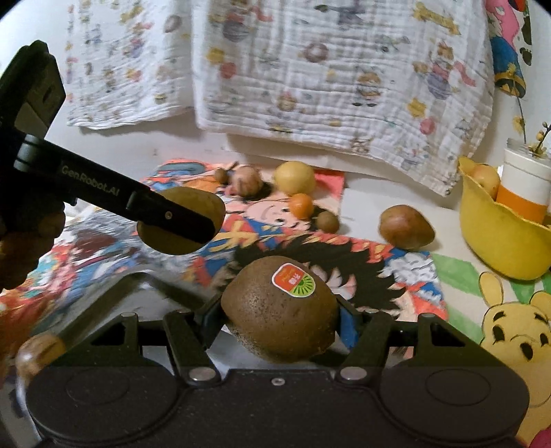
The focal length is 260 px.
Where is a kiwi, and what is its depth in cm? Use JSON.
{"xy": [289, 324], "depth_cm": 10.4}
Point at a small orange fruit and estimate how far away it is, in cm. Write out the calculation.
Location: (301, 204)
Edges: (301, 193), (301, 219)
Span in the image = 219 − 193 = 26 px
Actual span ≈ 3.4 cm
Distance = focal length × actual span ÷ span in the image = 260 × 3.4 ÷ 26 = 34.0 cm
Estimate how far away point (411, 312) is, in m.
0.213
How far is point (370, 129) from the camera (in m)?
0.338
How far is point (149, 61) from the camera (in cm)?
37.2
